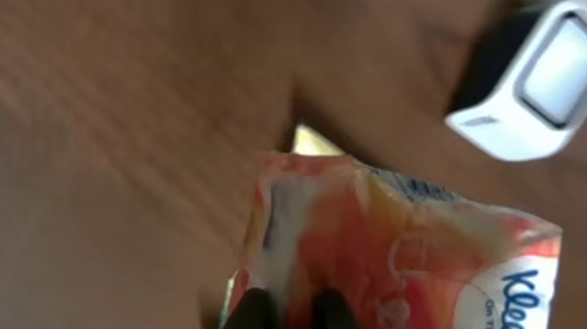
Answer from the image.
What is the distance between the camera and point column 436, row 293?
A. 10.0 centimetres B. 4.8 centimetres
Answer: A.
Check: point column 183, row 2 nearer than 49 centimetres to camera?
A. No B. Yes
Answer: B.
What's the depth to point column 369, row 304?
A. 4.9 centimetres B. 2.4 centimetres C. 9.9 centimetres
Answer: C.
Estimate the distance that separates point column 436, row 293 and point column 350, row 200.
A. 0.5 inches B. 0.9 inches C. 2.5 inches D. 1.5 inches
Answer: B.
